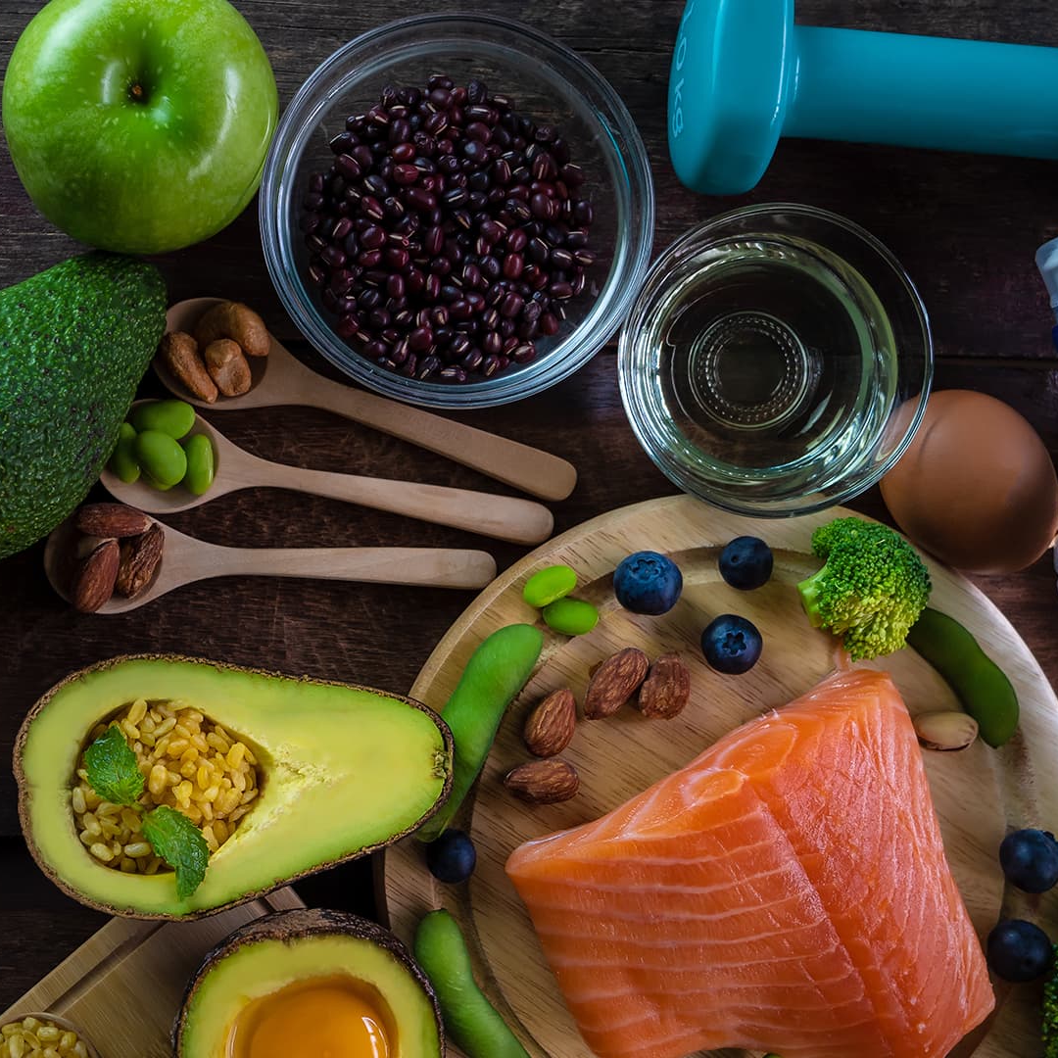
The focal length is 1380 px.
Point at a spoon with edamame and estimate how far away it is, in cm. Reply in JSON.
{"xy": [312, 482], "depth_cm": 37.6}
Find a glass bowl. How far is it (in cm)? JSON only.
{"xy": [538, 100], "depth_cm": 38.7}
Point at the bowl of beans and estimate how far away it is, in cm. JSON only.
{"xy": [456, 212], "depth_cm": 36.4}
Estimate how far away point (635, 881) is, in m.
0.354
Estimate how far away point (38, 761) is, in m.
0.330
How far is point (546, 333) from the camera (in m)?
0.375
